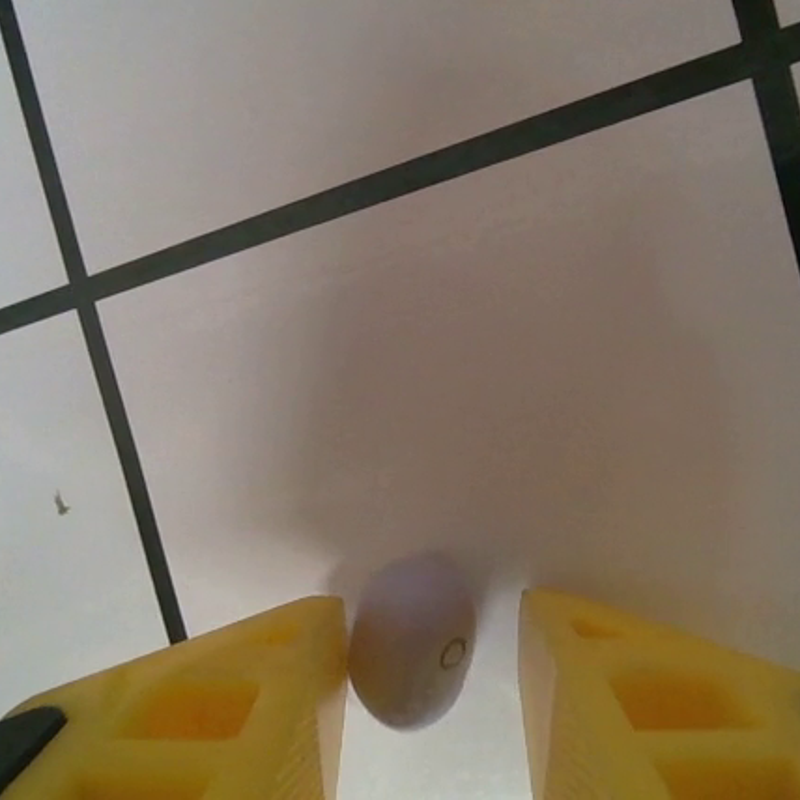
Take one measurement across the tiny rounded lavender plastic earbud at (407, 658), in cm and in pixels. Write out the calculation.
Physical span ~ 2.2 cm
Opposite edges: (391, 727), (432, 552)
Span in the image = sqrt((432 - 391)**2 + (727 - 552)**2) = 180 px
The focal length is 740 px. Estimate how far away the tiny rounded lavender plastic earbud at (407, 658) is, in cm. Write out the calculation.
Distance = focal length * physical span / span in the image = 740 * 2.2 / 180 = 9.0 cm
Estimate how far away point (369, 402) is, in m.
0.10
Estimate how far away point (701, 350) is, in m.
0.09
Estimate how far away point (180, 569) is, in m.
0.12
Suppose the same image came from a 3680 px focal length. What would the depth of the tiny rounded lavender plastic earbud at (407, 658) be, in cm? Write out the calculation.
Distance = focal length * physical span / span in the image = 3680 * 2.2 / 180 = 45.0 cm
